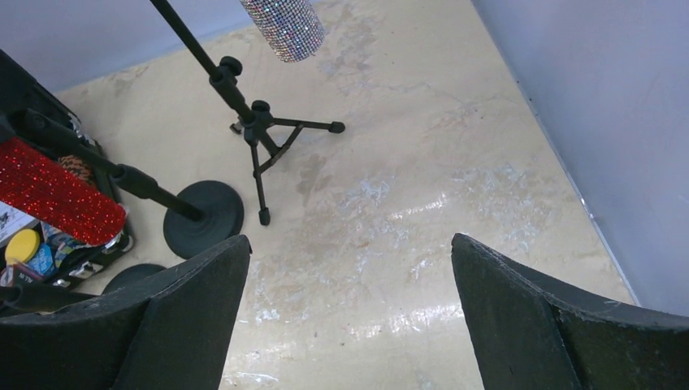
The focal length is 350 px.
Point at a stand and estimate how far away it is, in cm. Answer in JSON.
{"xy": [257, 121], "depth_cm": 39.1}
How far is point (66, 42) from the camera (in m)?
0.59
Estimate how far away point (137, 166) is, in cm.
52.5
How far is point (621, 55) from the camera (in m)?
0.31
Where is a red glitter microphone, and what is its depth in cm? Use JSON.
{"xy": [41, 190], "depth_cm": 24.0}
